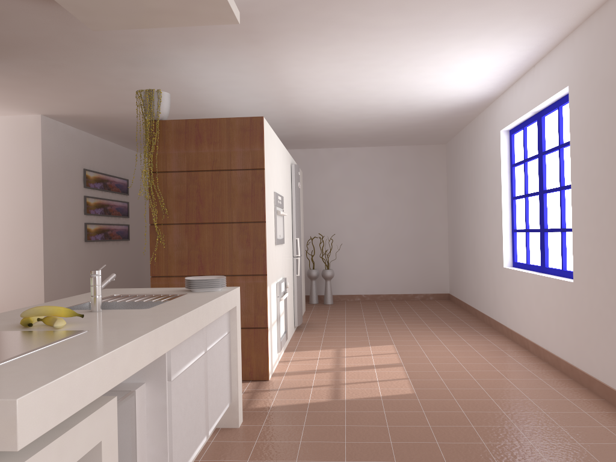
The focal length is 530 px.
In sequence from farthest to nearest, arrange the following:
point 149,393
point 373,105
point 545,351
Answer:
point 373,105, point 545,351, point 149,393

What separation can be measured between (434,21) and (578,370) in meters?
2.63

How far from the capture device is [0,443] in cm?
102

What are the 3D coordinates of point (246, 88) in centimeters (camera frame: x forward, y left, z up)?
(508, 59, 135)

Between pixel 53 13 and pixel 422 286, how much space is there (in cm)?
670

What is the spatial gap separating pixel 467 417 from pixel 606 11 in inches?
103

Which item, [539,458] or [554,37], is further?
[554,37]

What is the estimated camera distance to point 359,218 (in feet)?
28.5

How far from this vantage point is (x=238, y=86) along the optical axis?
5.01 m

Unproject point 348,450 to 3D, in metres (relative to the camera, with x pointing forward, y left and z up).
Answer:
(2.70, -0.20, -1.11)

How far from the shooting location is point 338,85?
16.5 ft

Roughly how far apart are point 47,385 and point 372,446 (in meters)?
2.02

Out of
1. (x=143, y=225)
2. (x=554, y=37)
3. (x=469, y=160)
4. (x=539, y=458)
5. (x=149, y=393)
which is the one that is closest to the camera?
(x=149, y=393)

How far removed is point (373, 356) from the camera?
475 centimetres

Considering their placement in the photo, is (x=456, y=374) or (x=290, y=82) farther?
(x=290, y=82)

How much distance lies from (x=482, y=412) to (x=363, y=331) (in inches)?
110

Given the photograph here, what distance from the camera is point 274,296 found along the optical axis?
4.40m

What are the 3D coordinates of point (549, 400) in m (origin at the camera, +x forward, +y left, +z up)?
(3.43, -1.55, -1.09)

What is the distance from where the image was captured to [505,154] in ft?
18.3

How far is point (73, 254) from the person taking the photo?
6.58 metres

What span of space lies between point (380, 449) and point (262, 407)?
0.96 m

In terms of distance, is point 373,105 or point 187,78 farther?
point 373,105

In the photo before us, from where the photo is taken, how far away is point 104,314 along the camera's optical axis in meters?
2.13
